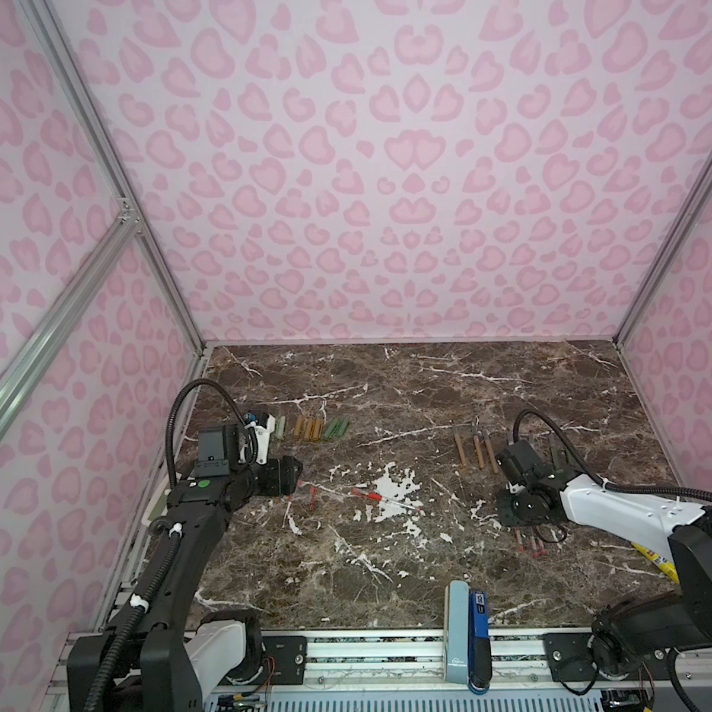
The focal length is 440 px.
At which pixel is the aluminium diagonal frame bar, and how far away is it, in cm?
(122, 225), 90.7 cm
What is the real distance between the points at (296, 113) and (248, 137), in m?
0.111
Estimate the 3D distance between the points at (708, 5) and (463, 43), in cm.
39.0
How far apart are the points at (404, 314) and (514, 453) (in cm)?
58.1
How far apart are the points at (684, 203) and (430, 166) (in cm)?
55.7
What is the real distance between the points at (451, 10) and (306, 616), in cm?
106.1
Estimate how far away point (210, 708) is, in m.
0.711
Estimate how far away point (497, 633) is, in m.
0.779
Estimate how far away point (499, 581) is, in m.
0.836
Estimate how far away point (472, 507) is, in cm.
92.2
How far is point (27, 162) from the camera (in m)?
0.699
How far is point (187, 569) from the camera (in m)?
0.490
